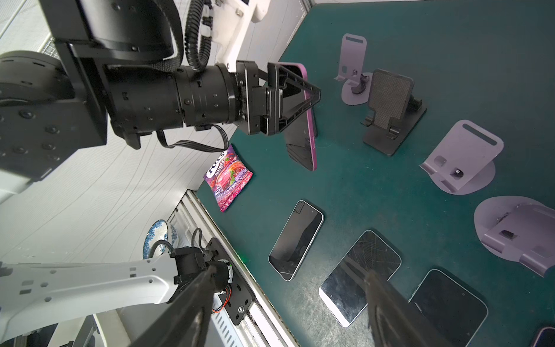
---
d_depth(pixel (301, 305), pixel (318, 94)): 0.138 m
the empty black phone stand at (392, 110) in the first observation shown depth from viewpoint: 0.321 m
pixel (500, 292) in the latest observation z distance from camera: 0.247 m
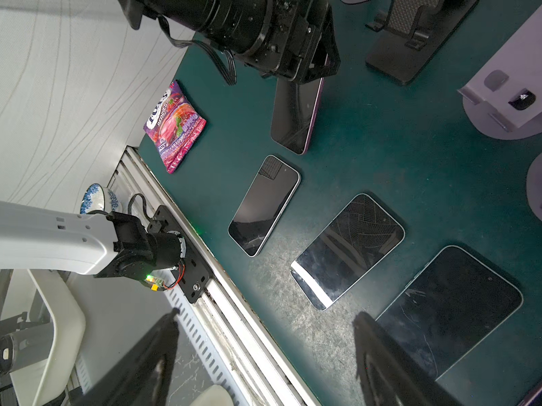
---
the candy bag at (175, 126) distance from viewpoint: 0.458 m
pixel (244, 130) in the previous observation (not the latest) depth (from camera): 0.223 m
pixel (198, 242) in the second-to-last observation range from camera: 0.552 m
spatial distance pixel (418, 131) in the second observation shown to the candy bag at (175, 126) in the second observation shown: 0.419 m
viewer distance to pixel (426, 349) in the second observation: 0.253 m
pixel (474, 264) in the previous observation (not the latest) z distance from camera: 0.268 m
